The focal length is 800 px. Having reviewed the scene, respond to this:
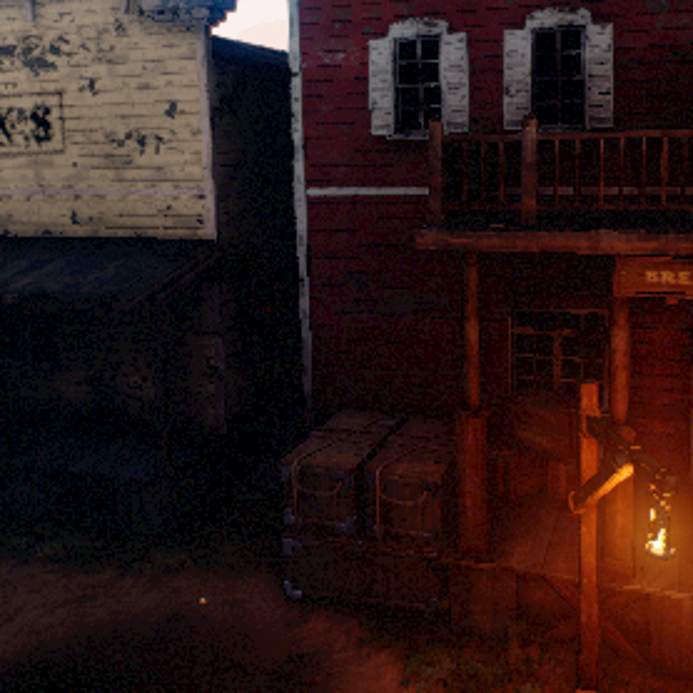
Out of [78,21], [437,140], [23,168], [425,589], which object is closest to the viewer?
[437,140]

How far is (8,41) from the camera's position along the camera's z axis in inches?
533

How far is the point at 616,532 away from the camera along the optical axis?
8.85 metres

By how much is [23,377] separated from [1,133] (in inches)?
175

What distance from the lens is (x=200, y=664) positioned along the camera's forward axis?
961 centimetres

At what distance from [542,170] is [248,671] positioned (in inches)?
285

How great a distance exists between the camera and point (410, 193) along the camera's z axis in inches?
457

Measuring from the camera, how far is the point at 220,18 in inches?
476

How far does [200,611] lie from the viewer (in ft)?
34.8

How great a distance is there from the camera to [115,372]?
14342 millimetres

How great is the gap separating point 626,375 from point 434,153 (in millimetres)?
3123

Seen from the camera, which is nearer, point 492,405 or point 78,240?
point 492,405

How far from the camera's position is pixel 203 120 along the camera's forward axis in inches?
492

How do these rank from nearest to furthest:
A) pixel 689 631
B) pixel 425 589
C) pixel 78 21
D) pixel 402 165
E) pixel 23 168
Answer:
pixel 689 631, pixel 425 589, pixel 402 165, pixel 78 21, pixel 23 168

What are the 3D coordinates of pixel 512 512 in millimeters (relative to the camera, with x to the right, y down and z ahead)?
(2159, 2067, 10516)

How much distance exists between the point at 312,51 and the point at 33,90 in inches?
207

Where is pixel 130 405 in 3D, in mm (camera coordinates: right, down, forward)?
(-3721, 925, 14402)

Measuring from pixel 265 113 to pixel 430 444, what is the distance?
6958 millimetres

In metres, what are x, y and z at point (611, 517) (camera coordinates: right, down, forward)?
(2.90, 1.80, 8.83)

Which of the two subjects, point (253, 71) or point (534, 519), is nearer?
point (534, 519)

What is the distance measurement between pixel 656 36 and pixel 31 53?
10.2m

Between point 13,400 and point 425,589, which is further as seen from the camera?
point 13,400

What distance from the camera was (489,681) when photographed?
29.0 feet
